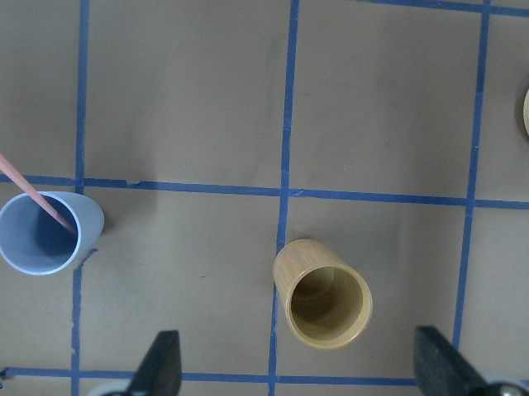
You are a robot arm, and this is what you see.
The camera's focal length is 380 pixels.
How deep is the cup near (45, 233) relative to the fingertips, in the gripper's pointing direction in centimetres? 27.5 cm.
Does the cup near (45, 233) sit on the left-hand side of the gripper in this picture? yes
